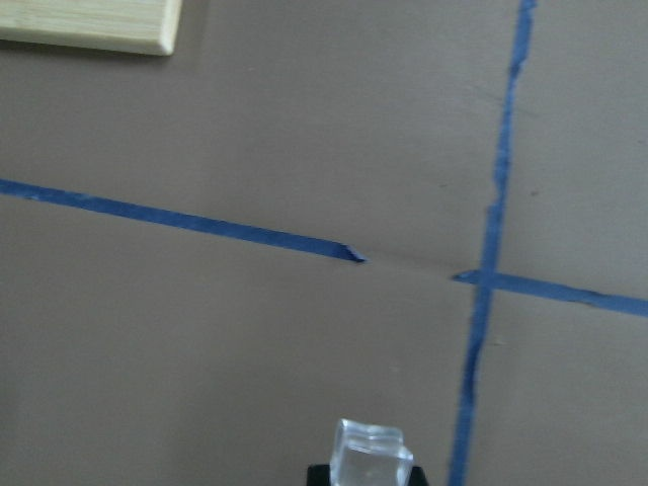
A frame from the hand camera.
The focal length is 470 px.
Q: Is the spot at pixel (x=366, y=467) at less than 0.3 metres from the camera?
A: yes
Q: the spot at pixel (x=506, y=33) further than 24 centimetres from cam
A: yes
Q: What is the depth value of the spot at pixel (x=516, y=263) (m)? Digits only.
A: 0.283
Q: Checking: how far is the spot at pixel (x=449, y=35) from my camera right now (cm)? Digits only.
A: 30.1
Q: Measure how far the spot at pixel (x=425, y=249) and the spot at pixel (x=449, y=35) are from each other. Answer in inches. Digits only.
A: 5.5
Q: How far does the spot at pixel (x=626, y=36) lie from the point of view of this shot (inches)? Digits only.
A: 11.5
